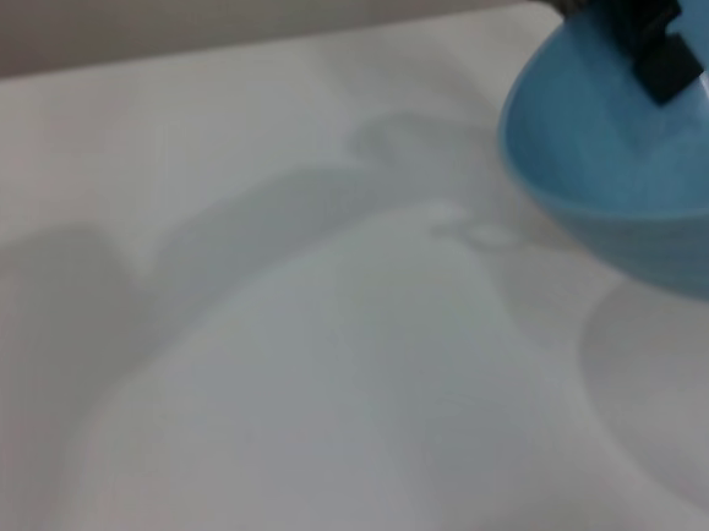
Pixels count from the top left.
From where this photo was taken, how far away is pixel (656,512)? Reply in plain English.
About 10 inches.
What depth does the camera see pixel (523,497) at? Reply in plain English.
Looks like 11 inches.
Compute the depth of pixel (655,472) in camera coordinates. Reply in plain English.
That's 11 inches.
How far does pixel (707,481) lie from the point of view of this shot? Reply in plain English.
The depth is 11 inches.
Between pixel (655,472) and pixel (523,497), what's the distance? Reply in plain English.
Close to 2 inches.
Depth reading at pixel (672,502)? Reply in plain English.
Roughly 10 inches.
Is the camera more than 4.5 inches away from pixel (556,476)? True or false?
True.
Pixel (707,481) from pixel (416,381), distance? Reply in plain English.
Close to 4 inches.
